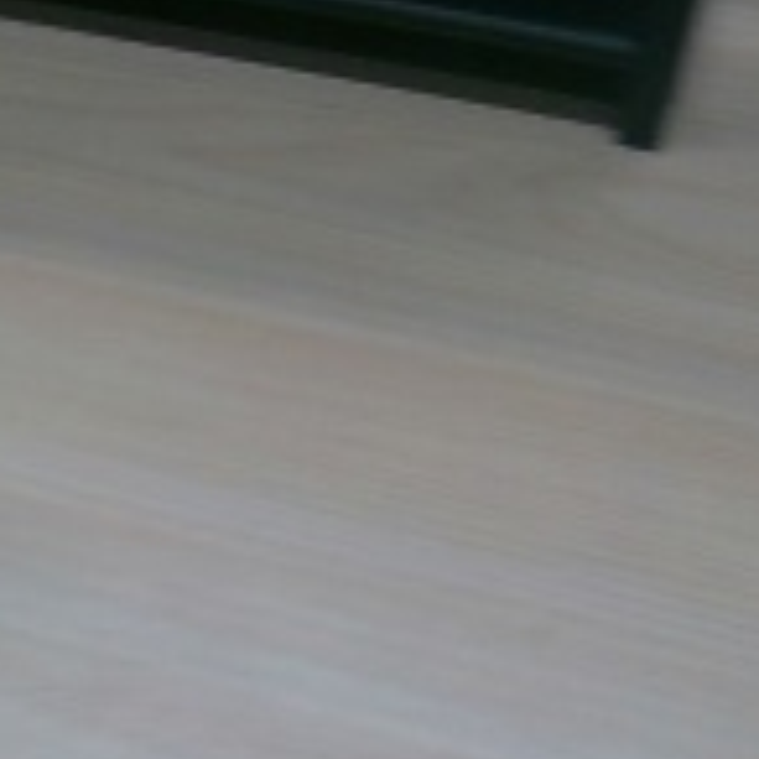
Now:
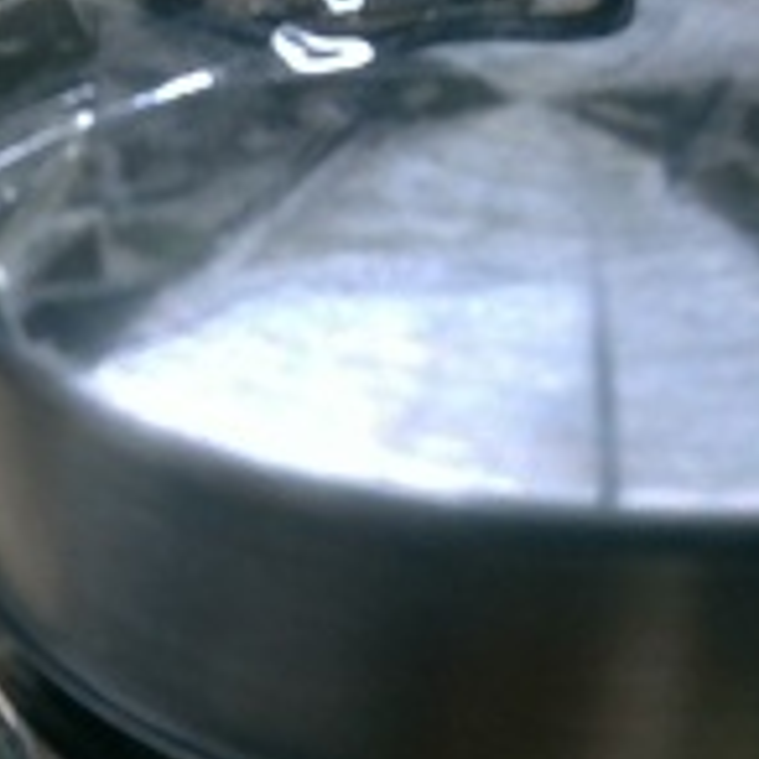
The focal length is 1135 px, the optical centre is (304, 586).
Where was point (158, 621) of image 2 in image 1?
out of view
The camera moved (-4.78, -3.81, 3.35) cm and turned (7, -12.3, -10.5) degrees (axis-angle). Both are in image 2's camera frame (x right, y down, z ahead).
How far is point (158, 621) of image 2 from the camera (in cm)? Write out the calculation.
In image 1: out of view, so can't triangulate
Estimated depth ≈ 5.0 cm
